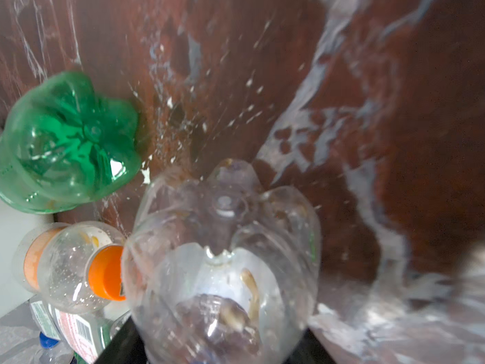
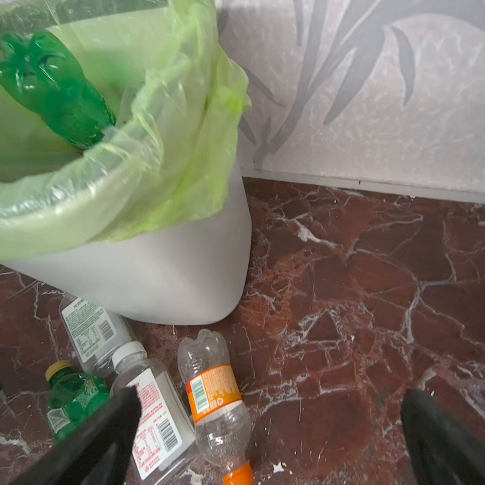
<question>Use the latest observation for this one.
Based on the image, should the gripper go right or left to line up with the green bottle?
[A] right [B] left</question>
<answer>B</answer>
